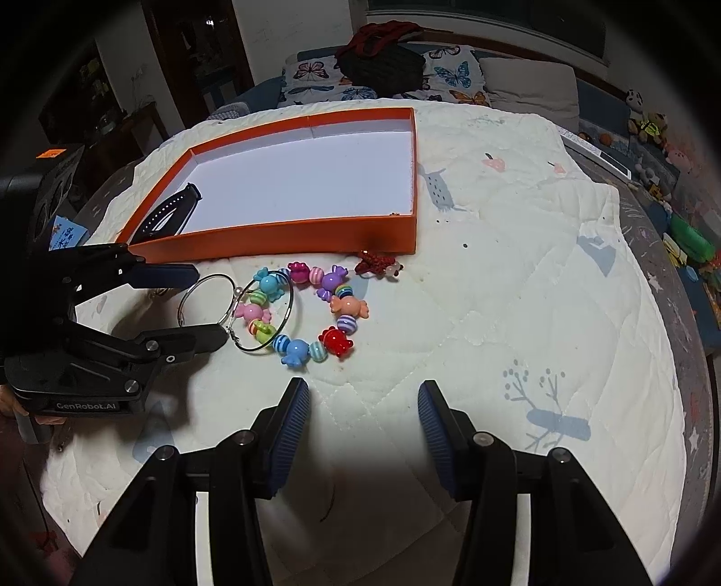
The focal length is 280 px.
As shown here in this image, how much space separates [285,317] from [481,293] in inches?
3.77

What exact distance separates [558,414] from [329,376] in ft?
0.342

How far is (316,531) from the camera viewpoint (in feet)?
0.271

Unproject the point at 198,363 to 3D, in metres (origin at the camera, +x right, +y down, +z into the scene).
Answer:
(-0.086, 0.026, 0.126)

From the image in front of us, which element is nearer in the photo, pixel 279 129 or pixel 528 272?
pixel 528 272

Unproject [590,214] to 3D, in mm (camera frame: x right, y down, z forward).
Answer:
(178, -76, 150)

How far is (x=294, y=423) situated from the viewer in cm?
9.0

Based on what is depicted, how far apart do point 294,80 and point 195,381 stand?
59.74 inches

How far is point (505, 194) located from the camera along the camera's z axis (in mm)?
168

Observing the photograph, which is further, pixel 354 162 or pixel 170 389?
pixel 354 162

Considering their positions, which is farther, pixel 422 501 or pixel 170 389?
pixel 170 389

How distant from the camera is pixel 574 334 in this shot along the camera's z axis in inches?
4.37

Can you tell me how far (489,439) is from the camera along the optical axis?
7.3 cm

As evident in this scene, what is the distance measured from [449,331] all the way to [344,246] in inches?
2.73

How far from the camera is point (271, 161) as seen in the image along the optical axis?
0.223 metres

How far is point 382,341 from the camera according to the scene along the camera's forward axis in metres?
0.122

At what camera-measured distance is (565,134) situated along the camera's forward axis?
23.3 centimetres

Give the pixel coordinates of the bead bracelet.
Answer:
(349, 307)
